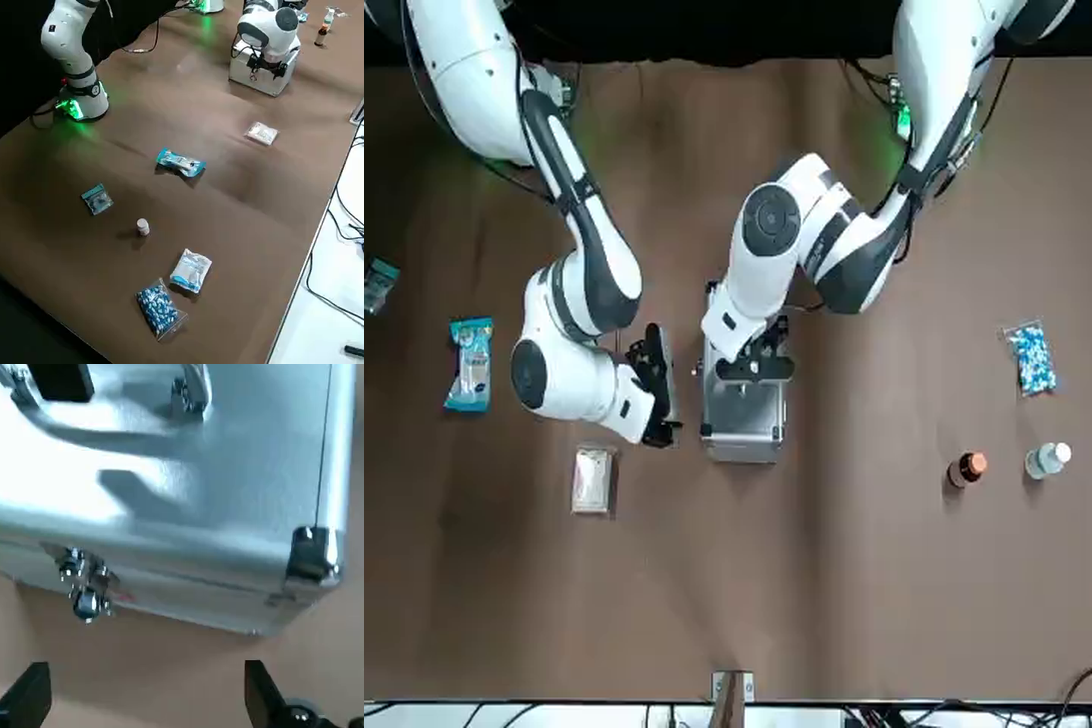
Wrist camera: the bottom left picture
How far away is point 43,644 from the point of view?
0.931 feet

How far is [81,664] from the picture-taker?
0.275 meters

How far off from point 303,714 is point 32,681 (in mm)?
93

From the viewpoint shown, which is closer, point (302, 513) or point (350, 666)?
point (302, 513)

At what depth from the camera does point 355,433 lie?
34.0cm

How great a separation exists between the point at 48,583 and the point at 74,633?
0.167ft

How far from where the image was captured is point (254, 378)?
171 mm

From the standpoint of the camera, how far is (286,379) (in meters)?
0.169

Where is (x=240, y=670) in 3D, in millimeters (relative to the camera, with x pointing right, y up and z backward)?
(46, -98, -262)

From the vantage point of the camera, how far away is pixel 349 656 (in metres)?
0.259

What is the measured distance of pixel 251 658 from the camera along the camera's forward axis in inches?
10.43

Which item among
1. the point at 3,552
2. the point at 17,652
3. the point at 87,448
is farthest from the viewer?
the point at 17,652

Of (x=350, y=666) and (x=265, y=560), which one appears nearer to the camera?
(x=265, y=560)

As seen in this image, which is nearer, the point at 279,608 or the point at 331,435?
the point at 331,435

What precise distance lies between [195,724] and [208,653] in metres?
0.053

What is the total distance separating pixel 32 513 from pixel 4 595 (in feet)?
0.623

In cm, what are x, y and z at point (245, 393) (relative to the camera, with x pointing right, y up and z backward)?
(3.2, 7.6, -16.8)

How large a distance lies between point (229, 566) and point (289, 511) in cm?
3.4

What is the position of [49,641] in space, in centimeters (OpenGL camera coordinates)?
(-11.6, -8.4, -28.5)

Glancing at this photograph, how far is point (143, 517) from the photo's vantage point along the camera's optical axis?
0.483 ft

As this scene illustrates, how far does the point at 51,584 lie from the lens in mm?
269

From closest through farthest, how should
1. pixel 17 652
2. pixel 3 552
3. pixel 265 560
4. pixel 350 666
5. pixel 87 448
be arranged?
pixel 265 560
pixel 87 448
pixel 3 552
pixel 350 666
pixel 17 652
